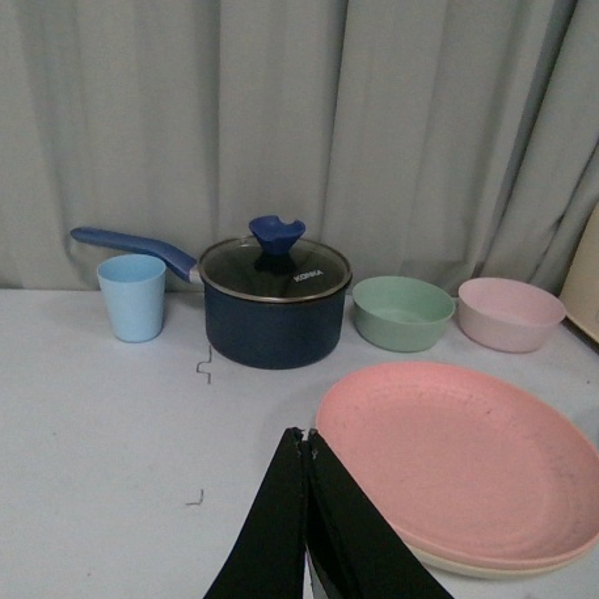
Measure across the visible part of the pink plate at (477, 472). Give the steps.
Real span ≈ 22.3 cm
Edges: (390, 364), (560, 567)
Span in pixels = sqrt((560 - 390)^2 + (567 - 364)^2) = 265 px
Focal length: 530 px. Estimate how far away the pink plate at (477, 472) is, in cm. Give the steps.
Depth = focal length * real span / span in pixels = 530 * 22.3 / 265 = 44.6 cm
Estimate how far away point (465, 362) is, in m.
0.588
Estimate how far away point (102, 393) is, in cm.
52.4
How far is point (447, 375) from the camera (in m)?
0.514
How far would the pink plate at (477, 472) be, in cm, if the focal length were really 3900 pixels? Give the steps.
Depth = focal length * real span / span in pixels = 3900 * 22.3 / 265 = 328.2 cm
